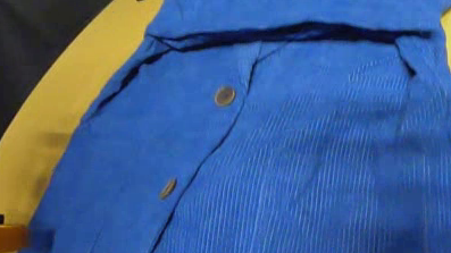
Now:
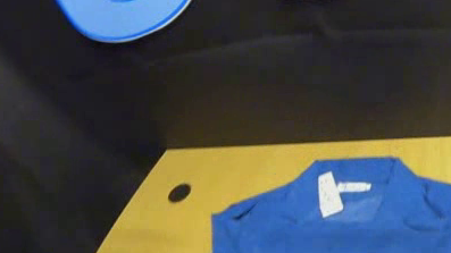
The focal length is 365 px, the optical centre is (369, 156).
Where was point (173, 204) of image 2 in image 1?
[138, 2]
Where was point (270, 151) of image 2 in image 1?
out of view
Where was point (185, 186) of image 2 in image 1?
out of view
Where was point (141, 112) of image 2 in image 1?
out of view
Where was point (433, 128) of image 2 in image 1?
out of view
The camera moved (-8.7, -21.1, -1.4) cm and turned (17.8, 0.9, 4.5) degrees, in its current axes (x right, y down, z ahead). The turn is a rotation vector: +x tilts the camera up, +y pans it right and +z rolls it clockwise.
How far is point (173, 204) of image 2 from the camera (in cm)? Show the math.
In image 1: (138, 2)
Lens distortion: too large to triangulate
Depth ≈ 61.6 cm
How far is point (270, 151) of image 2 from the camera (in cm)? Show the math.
In image 1: out of view, so can't triangulate
Depth ≈ 69.5 cm
